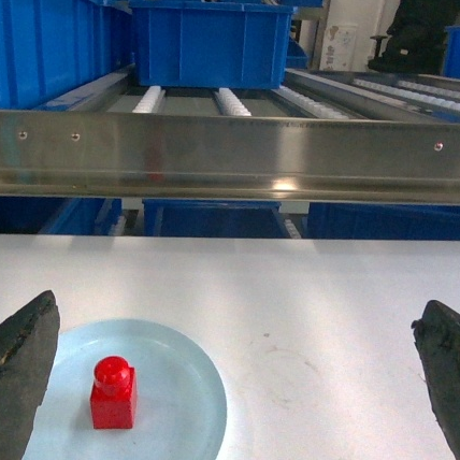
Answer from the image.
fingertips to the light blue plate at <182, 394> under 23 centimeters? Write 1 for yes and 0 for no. 0
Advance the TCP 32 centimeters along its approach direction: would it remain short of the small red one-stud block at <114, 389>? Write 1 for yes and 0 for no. 0
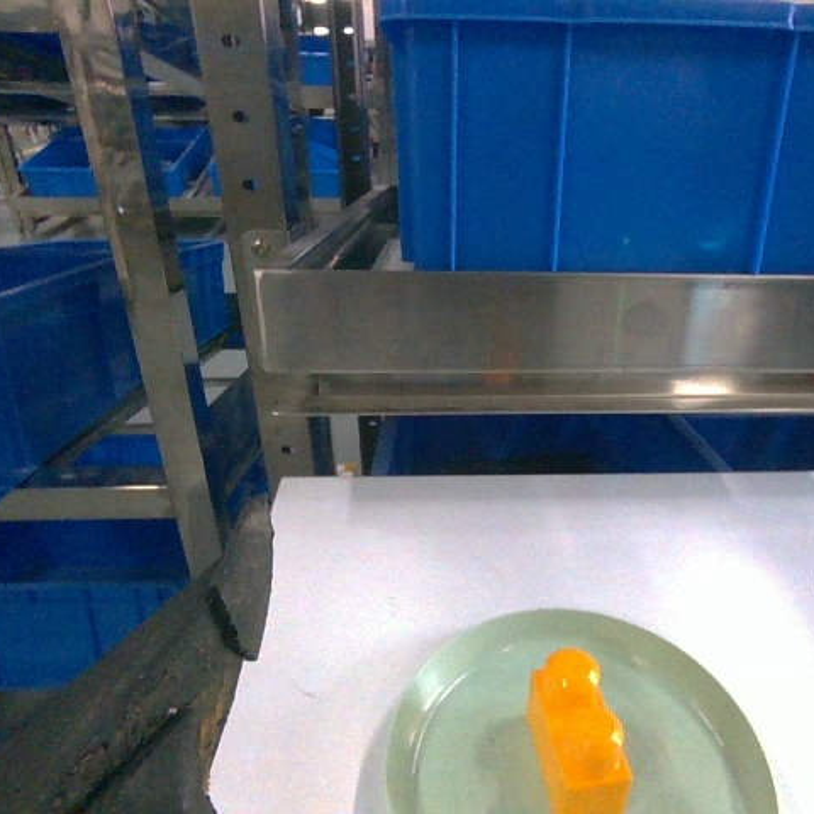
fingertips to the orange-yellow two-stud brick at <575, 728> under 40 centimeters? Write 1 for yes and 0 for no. 1
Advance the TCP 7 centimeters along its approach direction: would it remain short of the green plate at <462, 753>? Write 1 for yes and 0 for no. 1
